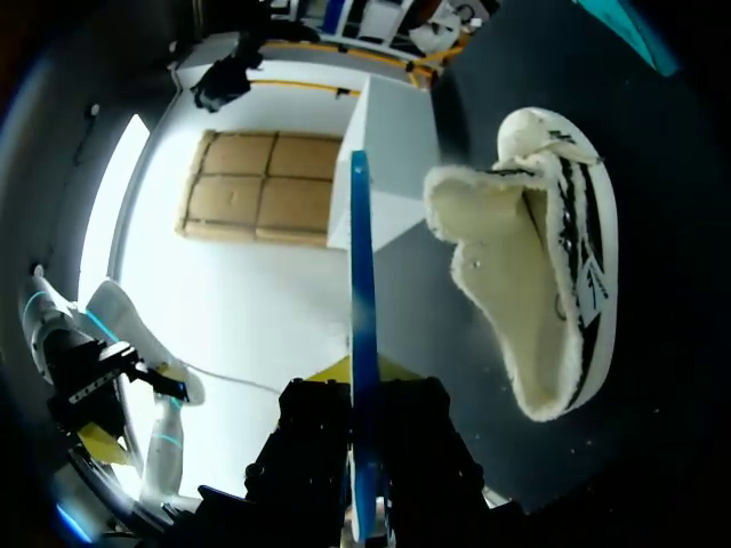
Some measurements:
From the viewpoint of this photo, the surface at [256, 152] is 138.5 centimetres away.
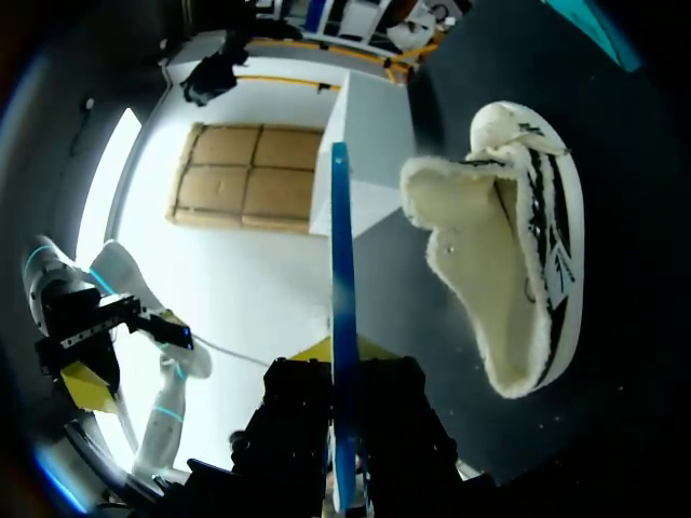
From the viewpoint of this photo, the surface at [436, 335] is 28.7 centimetres away.
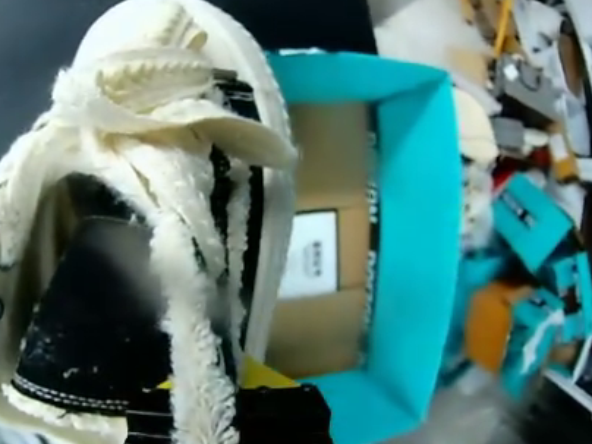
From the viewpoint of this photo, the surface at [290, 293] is 40.0 centimetres away.
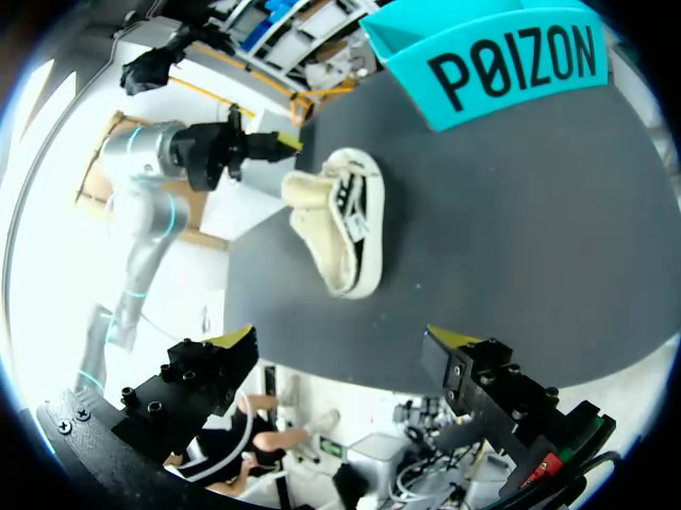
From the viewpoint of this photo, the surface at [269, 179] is 51.3 centimetres away.
